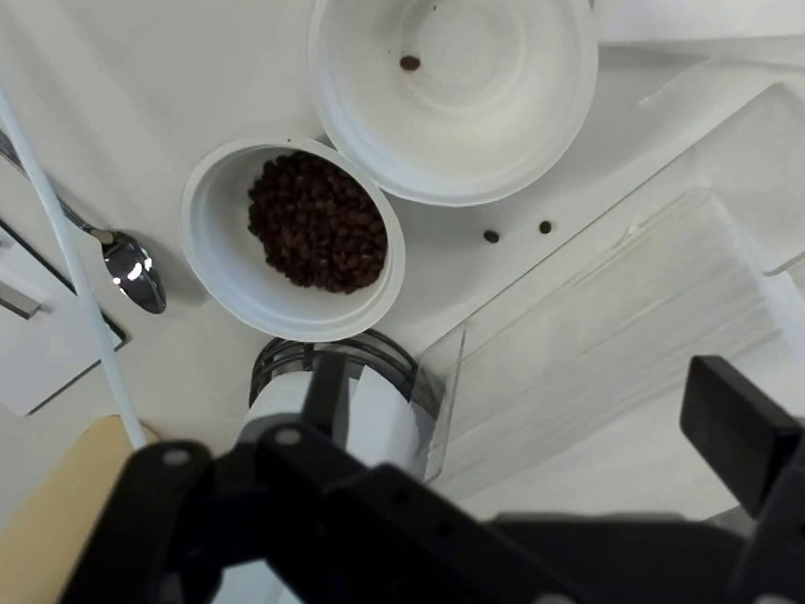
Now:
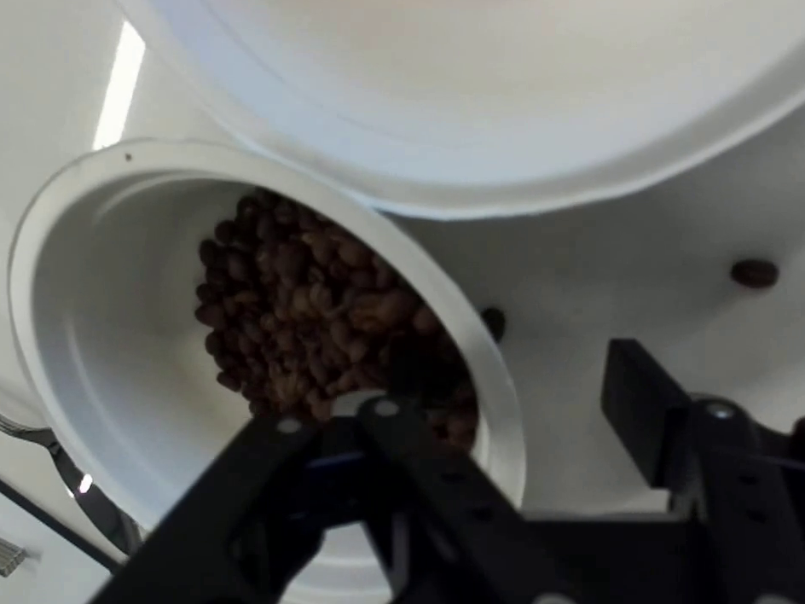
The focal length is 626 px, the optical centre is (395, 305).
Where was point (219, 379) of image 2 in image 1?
[249, 227]
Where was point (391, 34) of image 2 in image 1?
[392, 117]
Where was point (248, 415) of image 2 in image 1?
[263, 250]
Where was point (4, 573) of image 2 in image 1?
[27, 316]
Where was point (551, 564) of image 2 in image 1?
on the gripper
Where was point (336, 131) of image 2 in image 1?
[371, 156]
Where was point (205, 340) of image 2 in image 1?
[249, 207]
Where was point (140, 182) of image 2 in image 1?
[282, 146]
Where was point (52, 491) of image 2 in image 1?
[81, 270]
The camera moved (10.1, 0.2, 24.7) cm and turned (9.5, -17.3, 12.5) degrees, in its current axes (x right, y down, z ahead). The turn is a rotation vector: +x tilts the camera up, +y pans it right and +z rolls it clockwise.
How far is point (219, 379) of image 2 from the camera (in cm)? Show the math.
Same point in image 1: (249, 227)
Lens distortion: small
Corrected for the turn = (249, 227) rotated by (-9.5, 17.3, -12.5) degrees = (438, 344)
Shift in x = 438 - 219 = 219 px
Pixels from centre = 438 - 395 = 43 px
Depth = (focal length * move right - pixels from centre * move ahead) / shift = (626 * 10.1 - 43 * 24.7) / 219 = (6322.6 - 1062.1) / 219 = 5260.5 / 219 = 24.0 cm
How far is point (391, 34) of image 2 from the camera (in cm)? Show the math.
Same point in image 1: (392, 117)
Lens distortion: small
Corrected for the turn = (392, 117) rotated by (-9.5, 17.3, -12.5) degrees = (552, 205)
Shift in y = 205 - 34 = 171 px
Pixels from centre = 205 - 305 = -100 px
Depth = (focal length * move down - pixels from centre * move ahead) / shift = (626 * 0.2 - (-100) * 24.7) / 171 = (125.2 - (-2470)) / 171 = 2595.2 / 171 = 15.2 cm
